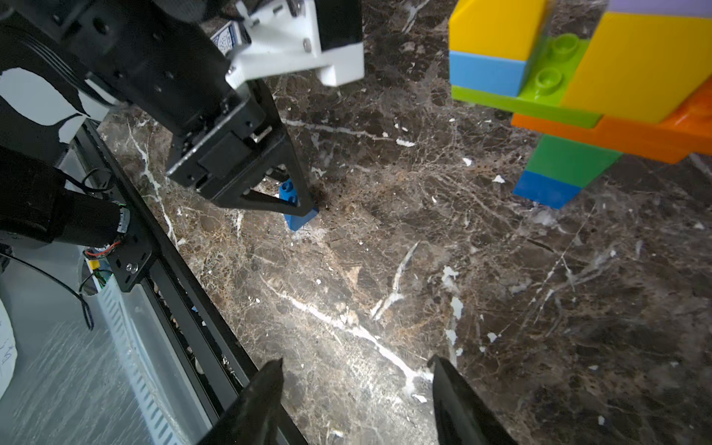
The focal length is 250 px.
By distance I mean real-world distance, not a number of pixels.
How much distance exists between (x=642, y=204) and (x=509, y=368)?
0.440 feet

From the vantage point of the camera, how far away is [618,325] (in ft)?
0.512

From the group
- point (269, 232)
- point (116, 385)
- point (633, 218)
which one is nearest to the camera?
point (633, 218)

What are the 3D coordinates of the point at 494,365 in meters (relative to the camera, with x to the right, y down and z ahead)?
(0.099, 0.089, 0.175)

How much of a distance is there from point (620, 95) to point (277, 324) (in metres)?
0.262

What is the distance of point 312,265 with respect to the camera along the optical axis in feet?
0.801

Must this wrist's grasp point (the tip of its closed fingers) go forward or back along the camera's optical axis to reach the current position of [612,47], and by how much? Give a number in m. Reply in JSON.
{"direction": "back", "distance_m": 0.021}

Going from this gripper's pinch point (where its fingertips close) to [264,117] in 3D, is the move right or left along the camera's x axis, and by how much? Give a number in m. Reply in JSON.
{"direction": "left", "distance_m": 0.052}

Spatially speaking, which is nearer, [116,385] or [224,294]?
[224,294]

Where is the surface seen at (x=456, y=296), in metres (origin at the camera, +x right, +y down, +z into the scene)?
(0.080, 0.048, 0.193)

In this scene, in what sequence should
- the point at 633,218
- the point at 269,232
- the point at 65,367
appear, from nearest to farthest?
the point at 633,218, the point at 269,232, the point at 65,367

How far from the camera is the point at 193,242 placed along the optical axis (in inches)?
12.27

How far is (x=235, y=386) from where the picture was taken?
24.7cm

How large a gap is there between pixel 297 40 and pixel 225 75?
4.7cm

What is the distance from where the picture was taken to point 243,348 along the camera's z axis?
0.255 meters

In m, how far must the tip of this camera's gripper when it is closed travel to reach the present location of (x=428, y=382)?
0.121

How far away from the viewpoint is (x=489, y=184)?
202mm

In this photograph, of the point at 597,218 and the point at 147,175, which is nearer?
the point at 597,218

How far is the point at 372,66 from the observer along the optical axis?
0.891 ft

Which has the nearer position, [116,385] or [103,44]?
[103,44]

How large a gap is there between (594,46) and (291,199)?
0.687 ft

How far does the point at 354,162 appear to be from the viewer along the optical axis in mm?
252

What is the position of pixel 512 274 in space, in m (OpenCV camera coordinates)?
(0.117, 0.032, 0.183)

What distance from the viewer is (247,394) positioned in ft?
0.237

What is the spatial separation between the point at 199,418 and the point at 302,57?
31.3cm

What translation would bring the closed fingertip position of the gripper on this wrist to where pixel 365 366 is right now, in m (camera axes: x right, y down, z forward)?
(0.010, 0.055, 0.110)

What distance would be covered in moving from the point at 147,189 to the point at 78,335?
8.30 inches
